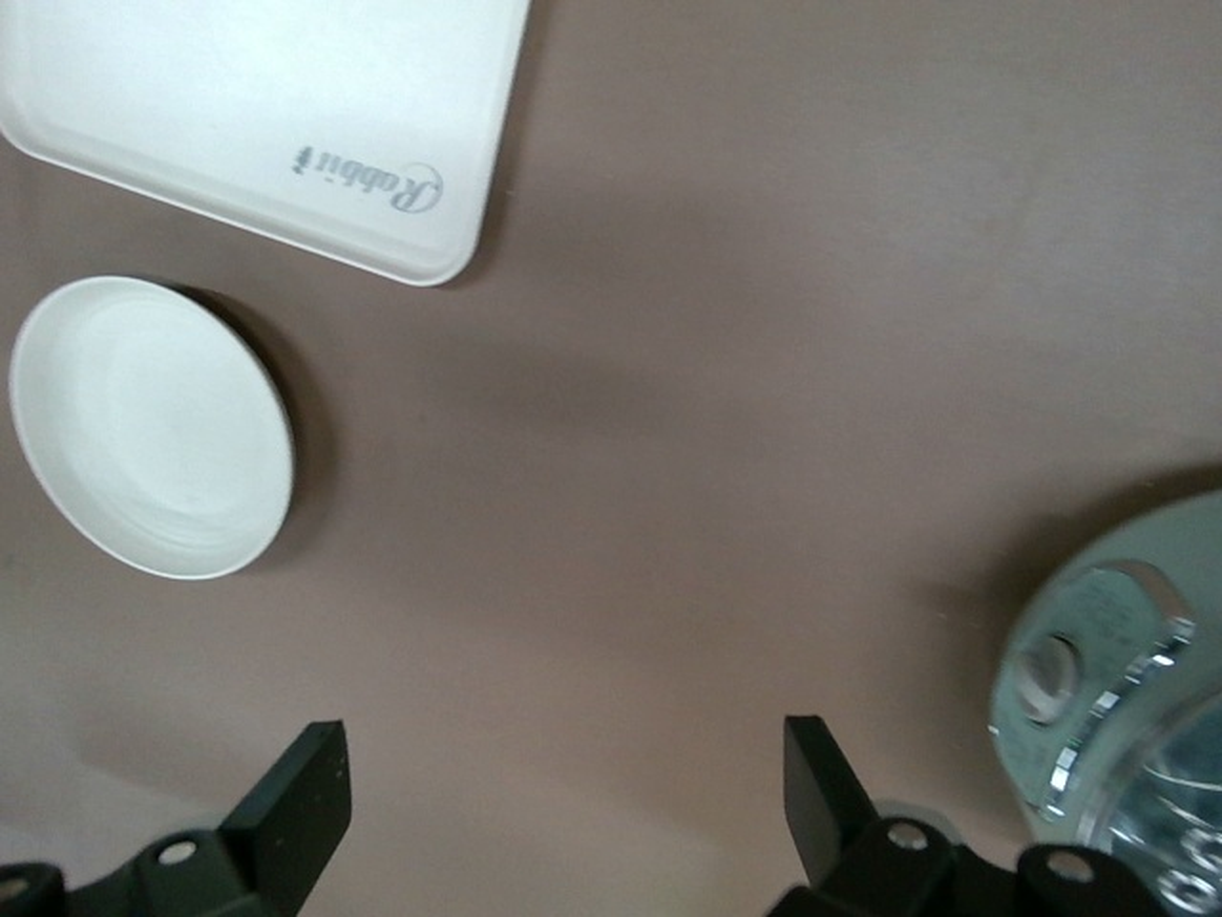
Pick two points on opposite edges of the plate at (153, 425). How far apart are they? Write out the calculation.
True span ≈ 19.8 cm
Edge pixels: (34, 309), (269, 544)
Span in the image = sqrt((269 - 34)^2 + (544 - 309)^2) = 332 px
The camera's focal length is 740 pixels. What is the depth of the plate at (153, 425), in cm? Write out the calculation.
Distance from the camera = focal length * true span / span in the image = 740 * 19.8 / 332 = 44.1 cm
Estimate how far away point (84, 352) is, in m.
0.475
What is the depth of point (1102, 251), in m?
0.345
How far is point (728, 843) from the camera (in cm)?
50.3
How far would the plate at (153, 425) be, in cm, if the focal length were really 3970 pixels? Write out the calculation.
Distance from the camera = focal length * true span / span in the image = 3970 * 19.8 / 332 = 236.8 cm
